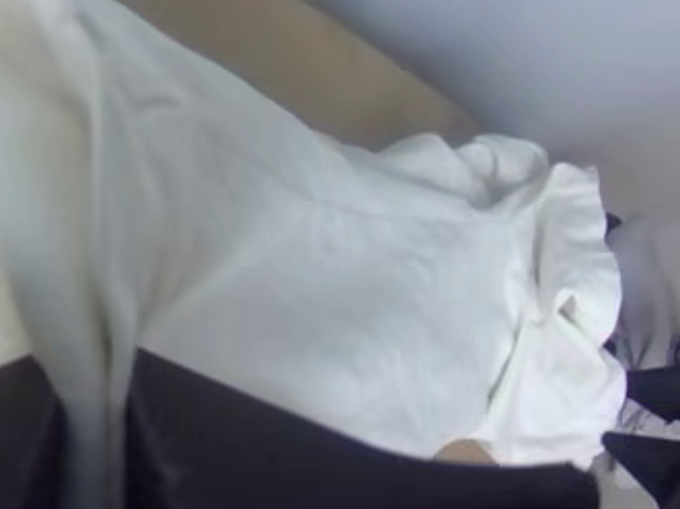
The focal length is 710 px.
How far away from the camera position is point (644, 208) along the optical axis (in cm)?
178.7

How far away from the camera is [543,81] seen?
0.892 meters

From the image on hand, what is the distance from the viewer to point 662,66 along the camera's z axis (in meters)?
0.896

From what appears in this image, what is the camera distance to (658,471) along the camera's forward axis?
19.32 inches

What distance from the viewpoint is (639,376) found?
57.9 centimetres

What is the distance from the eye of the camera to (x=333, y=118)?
417 millimetres

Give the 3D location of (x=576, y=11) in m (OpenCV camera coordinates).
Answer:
(0.274, -0.246, 0.717)

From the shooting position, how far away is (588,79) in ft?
2.958

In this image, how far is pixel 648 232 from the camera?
84.4 cm

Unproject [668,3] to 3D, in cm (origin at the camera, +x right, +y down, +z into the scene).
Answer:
(40.3, -26.2, 72.5)

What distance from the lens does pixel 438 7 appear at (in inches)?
26.40

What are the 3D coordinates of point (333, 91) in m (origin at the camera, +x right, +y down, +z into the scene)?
(-0.002, -0.098, 0.425)
